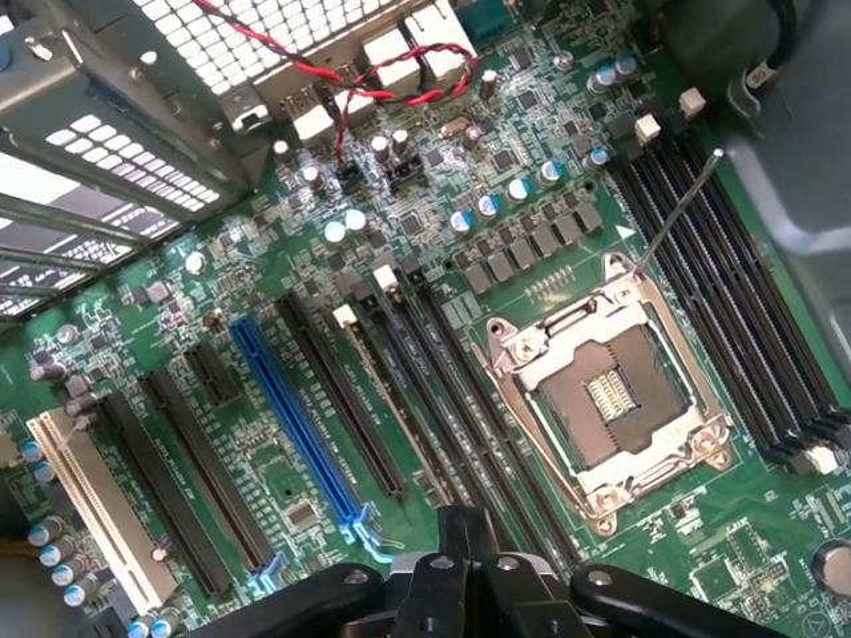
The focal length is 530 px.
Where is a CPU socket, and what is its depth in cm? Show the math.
Pixel: (604, 384)
Edge pixels: (561, 310), (662, 482)
Apparent span = sqrt((662 - 561)^2 + (482 - 310)^2) = 199 px
True span ≈ 8.3 cm
Distance = focal length * true span / apparent span = 530 * 8.3 / 199 = 22.1 cm
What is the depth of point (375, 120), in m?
0.212
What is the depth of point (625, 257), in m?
0.215
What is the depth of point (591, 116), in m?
0.215
